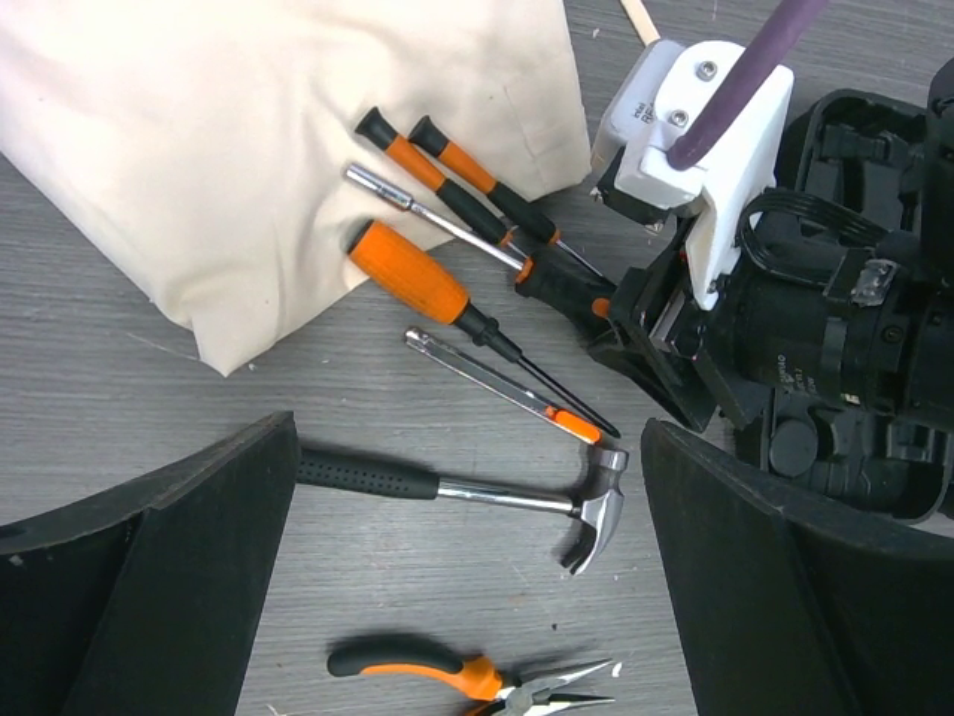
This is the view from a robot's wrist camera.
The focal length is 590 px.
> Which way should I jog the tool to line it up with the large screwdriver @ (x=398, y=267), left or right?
left
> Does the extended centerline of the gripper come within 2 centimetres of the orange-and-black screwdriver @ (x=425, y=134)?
No
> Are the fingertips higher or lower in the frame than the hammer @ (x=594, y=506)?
Higher
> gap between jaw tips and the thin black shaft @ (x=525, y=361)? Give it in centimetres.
17.4
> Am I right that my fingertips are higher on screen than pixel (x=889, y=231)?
No
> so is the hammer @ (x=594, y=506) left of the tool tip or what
No
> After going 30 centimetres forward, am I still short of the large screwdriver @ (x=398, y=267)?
No
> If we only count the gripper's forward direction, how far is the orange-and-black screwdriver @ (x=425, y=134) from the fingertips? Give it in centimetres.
18.5
